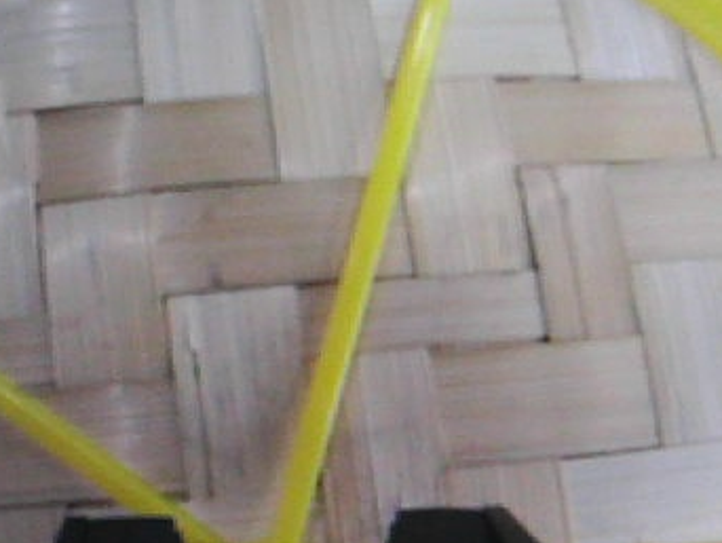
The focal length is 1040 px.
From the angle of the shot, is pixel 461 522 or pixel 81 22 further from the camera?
pixel 81 22

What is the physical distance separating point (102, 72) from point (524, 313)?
68mm

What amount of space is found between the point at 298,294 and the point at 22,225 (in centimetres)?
4.0

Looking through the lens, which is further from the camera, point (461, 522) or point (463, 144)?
point (463, 144)

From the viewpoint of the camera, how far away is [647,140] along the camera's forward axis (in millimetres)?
154

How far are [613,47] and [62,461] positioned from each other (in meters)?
0.10

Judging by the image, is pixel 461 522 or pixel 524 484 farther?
pixel 524 484

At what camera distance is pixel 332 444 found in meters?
0.14

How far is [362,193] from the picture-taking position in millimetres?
144

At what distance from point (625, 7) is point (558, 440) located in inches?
2.53

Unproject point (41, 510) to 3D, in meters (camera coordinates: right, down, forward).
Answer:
(-0.043, 0.032, 0.136)

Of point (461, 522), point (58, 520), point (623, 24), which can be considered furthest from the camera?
point (623, 24)

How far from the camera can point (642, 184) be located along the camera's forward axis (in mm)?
153

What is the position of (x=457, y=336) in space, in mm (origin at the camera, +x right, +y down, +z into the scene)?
(13, 9, 142)

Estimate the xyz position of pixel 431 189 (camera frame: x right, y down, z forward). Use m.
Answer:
(0.010, -0.011, 0.145)

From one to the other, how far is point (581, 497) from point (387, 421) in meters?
0.03

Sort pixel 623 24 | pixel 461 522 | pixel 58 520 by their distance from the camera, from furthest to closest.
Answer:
pixel 623 24, pixel 58 520, pixel 461 522

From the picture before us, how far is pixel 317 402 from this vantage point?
0.14m

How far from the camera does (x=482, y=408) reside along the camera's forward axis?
141 mm

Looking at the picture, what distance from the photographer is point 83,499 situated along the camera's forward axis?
0.445 ft

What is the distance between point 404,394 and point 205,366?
0.03m

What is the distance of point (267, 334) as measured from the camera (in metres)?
0.14

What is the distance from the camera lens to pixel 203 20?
0.488 feet
